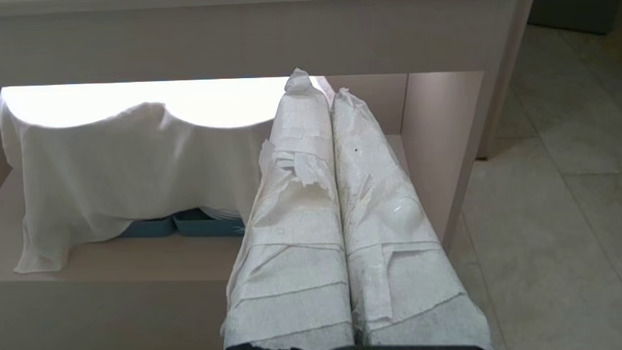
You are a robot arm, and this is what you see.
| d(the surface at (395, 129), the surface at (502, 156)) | 0.7 m |
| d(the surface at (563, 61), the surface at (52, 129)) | 1.8 m |
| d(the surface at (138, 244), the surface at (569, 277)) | 1.0 m |
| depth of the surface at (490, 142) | 1.6 m |
